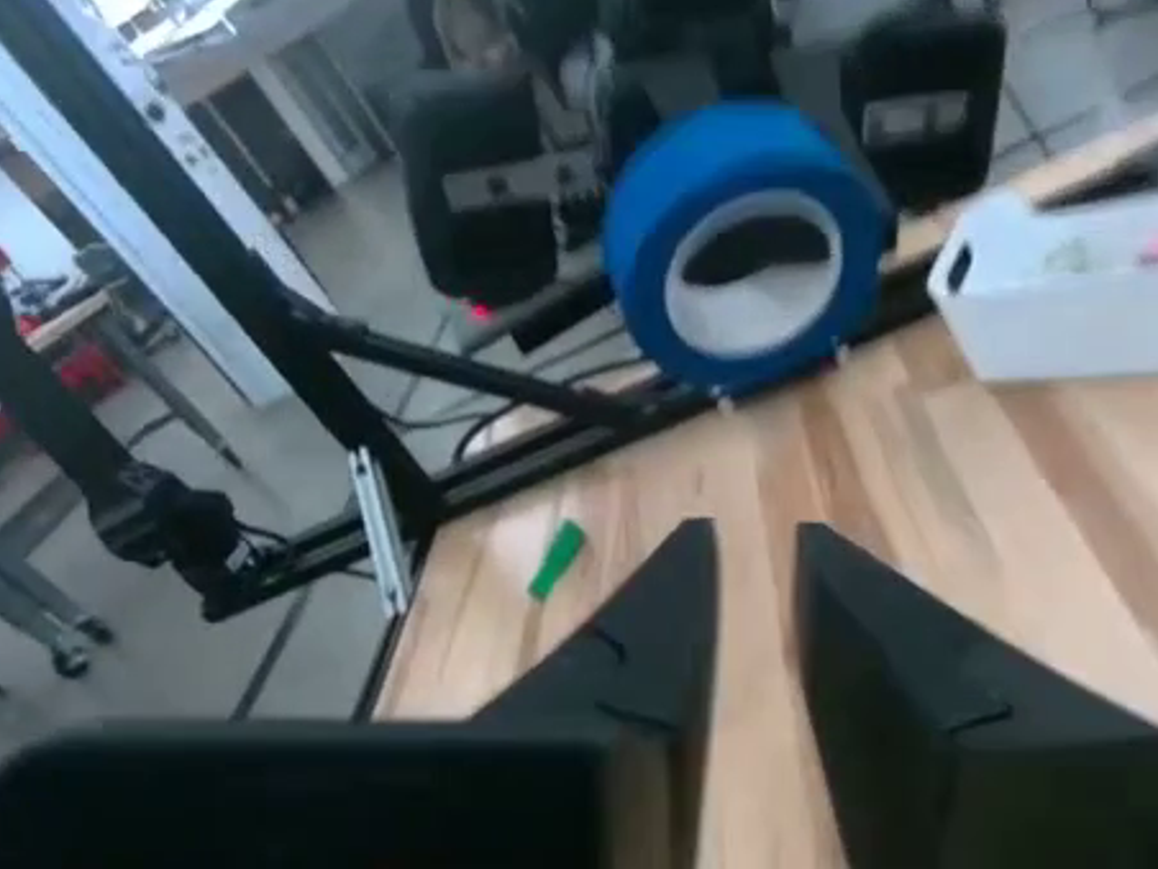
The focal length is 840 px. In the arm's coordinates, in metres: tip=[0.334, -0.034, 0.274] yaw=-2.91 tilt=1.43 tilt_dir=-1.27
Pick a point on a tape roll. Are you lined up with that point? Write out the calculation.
Tape roll: at (736, 185)
Where the gripper would land if lowered straight down: below the image
Gap right in the image ≈ 0.013 m
Gap up in the image ≈ 0.089 m
Image right, in the arm's axes = (cos(yaw), sin(yaw)) = (cos(-2.91), sin(-2.91)) = (-0.973, -0.230)
Image up, in the arm's axes = (-sin(yaw), cos(yaw)) = (0.230, -0.973)
Move = gap right × image right + gap up × image up = 0.013 × (-0.973, -0.230) + 0.089 × (0.230, -0.973) = (0.008, -0.090) m
Target = tip + move = (0.334, -0.034) + (0.008, -0.090) = (0.342, -0.124) m
Distance to move = √(0.008² + (-0.090)²) = 0.090 m
Lined up (within 0.02 m)? 0.090 ≥ 0.02, so no
